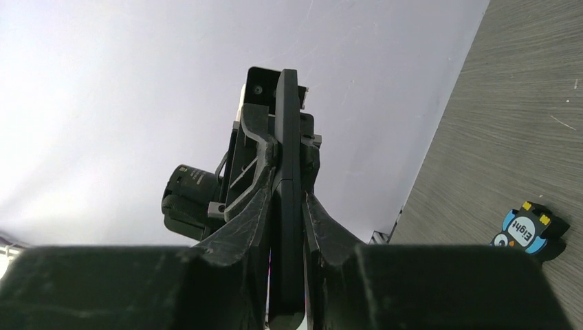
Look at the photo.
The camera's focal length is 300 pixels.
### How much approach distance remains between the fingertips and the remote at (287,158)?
The remote at (287,158): 1.2 cm.

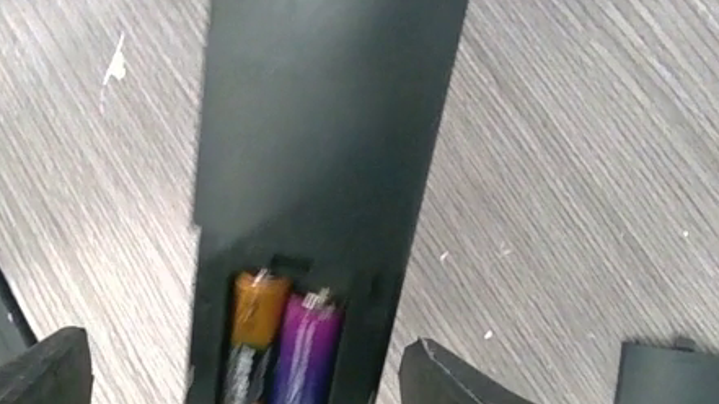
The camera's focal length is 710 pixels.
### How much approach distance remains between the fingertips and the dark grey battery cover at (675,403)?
The dark grey battery cover at (675,403): 3.9 cm.

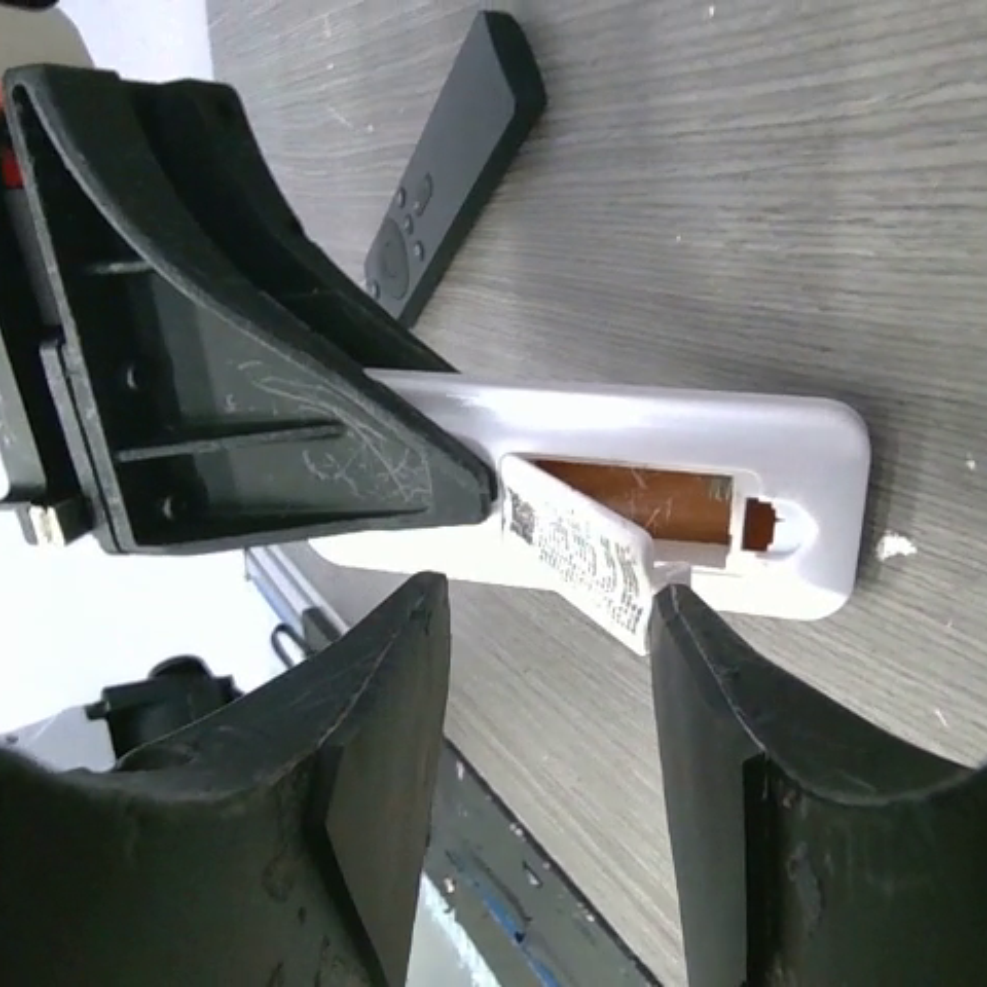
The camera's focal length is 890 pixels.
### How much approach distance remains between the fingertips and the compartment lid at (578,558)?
The compartment lid at (578,558): 1.7 cm.

